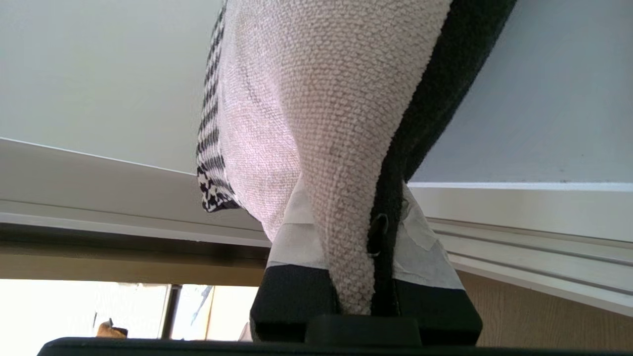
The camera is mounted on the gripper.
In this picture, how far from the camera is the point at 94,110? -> 0.507 metres
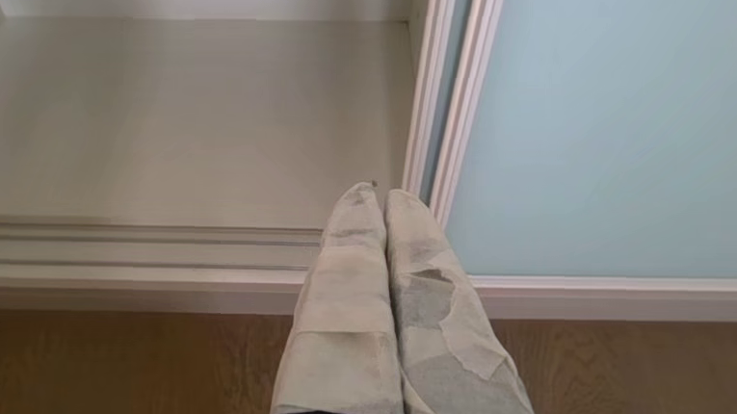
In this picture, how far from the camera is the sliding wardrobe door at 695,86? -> 0.634 metres
